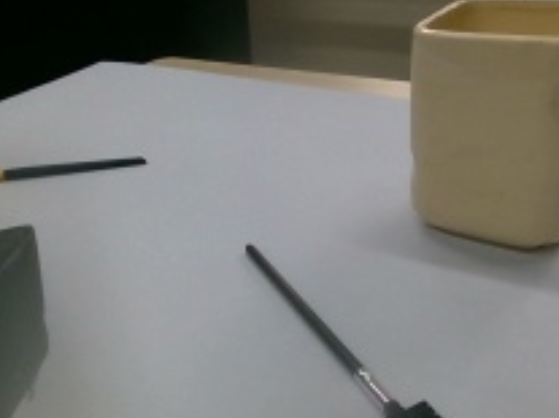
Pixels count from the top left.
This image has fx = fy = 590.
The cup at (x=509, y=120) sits 26.4 centimetres from the camera.
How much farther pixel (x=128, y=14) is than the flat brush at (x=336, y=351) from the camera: 94.3 centimetres.
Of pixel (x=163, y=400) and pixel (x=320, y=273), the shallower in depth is pixel (x=163, y=400).
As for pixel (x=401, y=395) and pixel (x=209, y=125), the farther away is pixel (x=209, y=125).
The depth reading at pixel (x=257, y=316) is 27.7 centimetres.
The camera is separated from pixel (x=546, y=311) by 26.1 centimetres.
